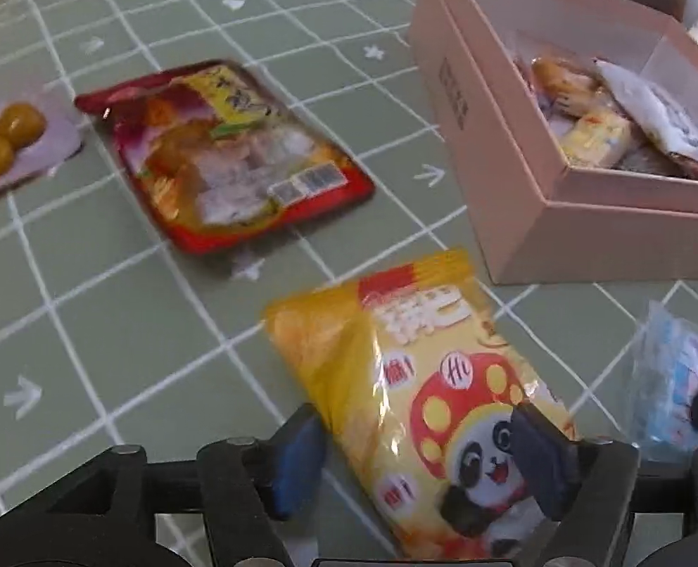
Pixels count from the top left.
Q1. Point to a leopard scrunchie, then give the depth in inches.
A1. No leopard scrunchie in view, so I can't say.

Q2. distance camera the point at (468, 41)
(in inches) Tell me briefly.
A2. Depth: 9.1 in.

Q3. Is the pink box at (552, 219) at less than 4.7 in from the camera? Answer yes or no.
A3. No

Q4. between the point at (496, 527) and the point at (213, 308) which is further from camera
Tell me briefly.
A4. I think the point at (213, 308).

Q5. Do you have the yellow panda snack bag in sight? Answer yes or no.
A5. Yes

